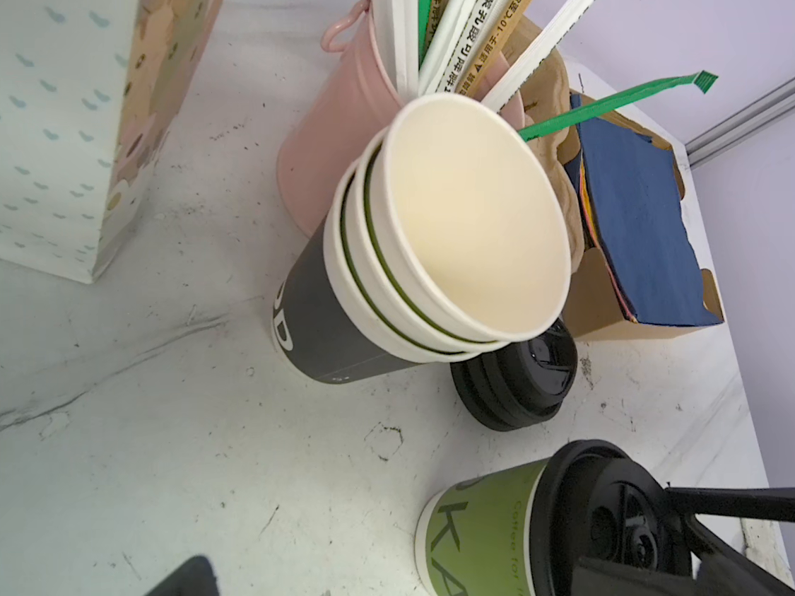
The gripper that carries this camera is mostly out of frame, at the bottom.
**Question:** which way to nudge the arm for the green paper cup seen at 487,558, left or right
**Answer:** right

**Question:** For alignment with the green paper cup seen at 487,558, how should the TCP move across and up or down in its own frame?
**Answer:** right 1.0 cm / down 10.2 cm

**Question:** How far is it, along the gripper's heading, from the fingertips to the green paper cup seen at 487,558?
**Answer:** 8.4 cm

